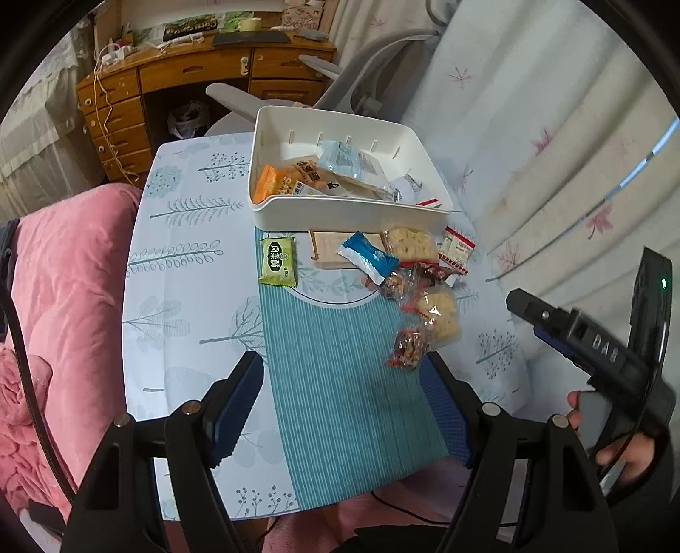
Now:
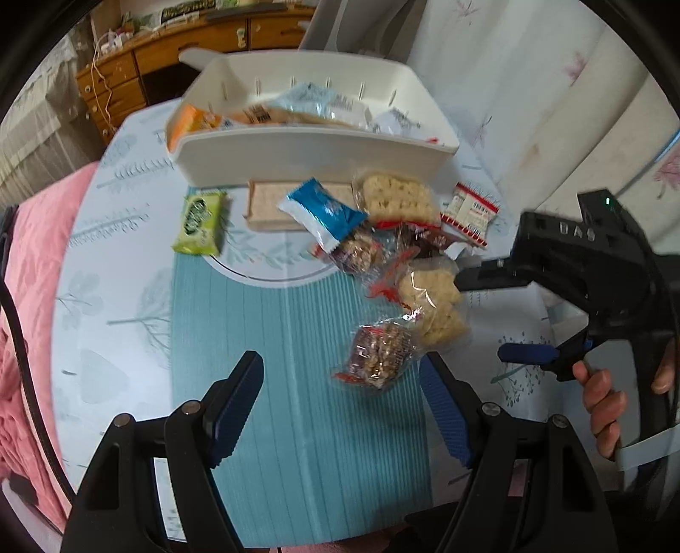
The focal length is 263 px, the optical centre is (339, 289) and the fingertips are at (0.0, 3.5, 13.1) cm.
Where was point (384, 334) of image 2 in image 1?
[415, 333]
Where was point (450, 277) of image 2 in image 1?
[448, 297]
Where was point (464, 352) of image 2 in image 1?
[458, 343]
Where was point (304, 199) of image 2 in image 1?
[357, 248]
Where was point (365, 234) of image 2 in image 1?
[397, 271]
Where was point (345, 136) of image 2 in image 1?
[382, 204]
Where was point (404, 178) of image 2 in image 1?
[415, 229]
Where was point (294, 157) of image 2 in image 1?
[346, 216]
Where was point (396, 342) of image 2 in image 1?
[422, 337]
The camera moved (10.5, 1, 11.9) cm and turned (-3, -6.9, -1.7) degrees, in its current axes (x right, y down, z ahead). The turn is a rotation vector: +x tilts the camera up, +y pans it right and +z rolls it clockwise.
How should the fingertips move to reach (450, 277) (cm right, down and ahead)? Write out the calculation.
Match in image 1: (448, 297)
Lens distortion: too large to triangulate
Estimated depth ≈ 23.6 cm
Right of the camera ≈ 10.6 cm
Down from the camera ≈ -1.2 cm
From the fingertips = (right, down, depth) − fingertips = (10.6, -1.2, 23.6) − (0.0, 3.5, 13.1) = (10.6, -4.7, 10.5) cm
Would the fingertips close on that exact spot? no
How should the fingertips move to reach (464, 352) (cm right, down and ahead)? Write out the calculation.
Match in image 1: (458, 343)
Lens distortion: too large to triangulate
Estimated depth ≈ 24.7 cm
Right of the camera ≈ 13.1 cm
Down from the camera ≈ 6.5 cm
From the fingertips = (right, down, depth) − fingertips = (13.1, 6.5, 24.7) − (0.0, 3.5, 13.1) = (13.1, 3.0, 11.6) cm
Would the fingertips close on that exact spot? no
